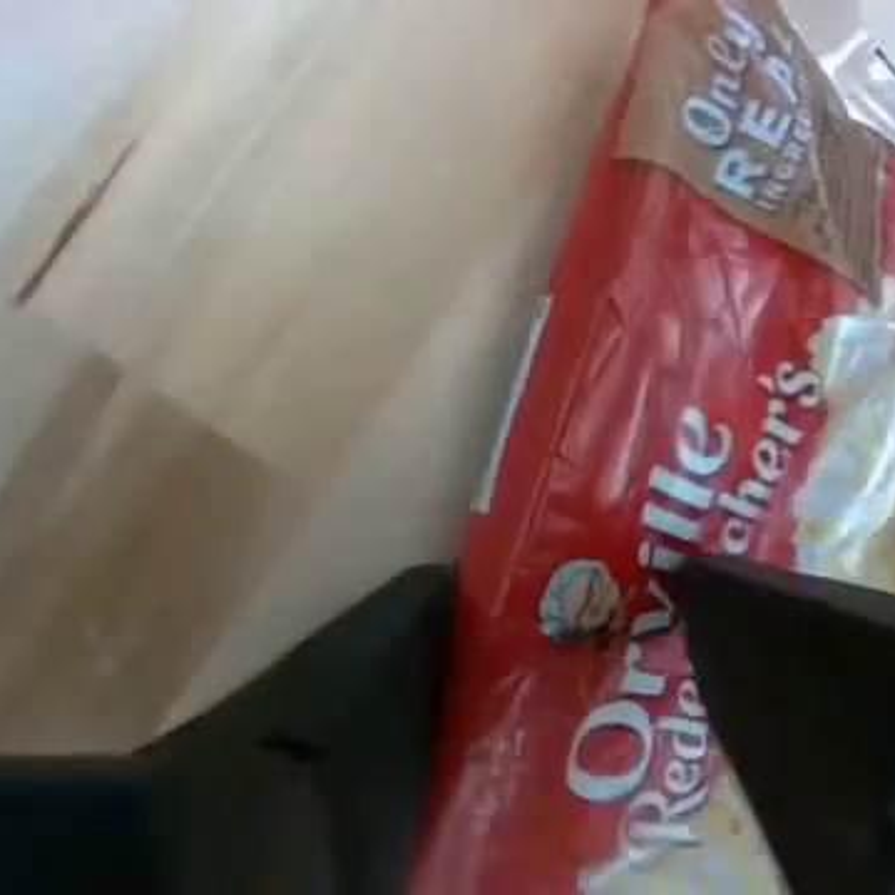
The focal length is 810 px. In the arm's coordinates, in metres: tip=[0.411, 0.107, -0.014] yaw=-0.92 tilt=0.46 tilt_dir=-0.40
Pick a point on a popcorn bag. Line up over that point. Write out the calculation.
Popcorn bag: at (786, 324)
Spot straight below the gripper: (551, 597)
Offset right in the image ≈ 0.024 m
Offset up in the image ≈ 0.037 m
Image right, in the arm's axes = (cos(yaw), sin(yaw)) = (cos(-0.92), sin(-0.92)) = (0.606, -0.796)
Image up, in the arm's axes = (-sin(yaw), cos(yaw)) = (0.796, 0.606)
Move = offset right * image right + offset up * image up = 0.024 * (0.606, -0.796) + 0.037 * (0.796, 0.606) = (0.044, 0.003) m
New position = tip + move = (0.411, 0.107) + (0.044, 0.003) = (0.455, 0.110) m
Distance to move = sqrt(0.044^2 + 0.003^2) = 0.044 m
Lined up before moving (within 0.02 m)? 0.044 >= 0.02, so no
